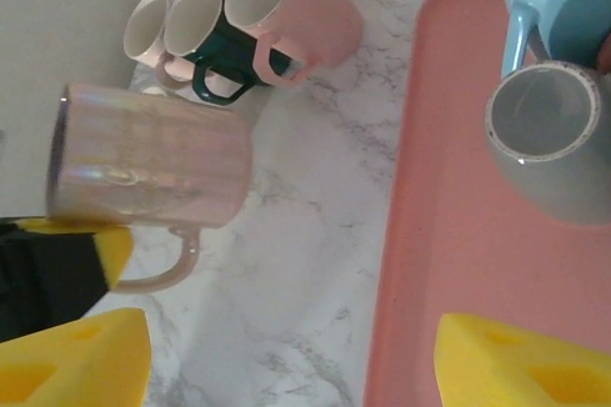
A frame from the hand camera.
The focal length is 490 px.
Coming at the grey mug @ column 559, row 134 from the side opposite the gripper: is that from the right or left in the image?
right
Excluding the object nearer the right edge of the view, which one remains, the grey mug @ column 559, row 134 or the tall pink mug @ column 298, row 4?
the tall pink mug
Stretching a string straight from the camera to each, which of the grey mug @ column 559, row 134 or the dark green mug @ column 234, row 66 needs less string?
the grey mug
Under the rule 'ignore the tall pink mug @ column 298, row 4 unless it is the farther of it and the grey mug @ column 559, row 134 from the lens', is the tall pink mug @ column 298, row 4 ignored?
no
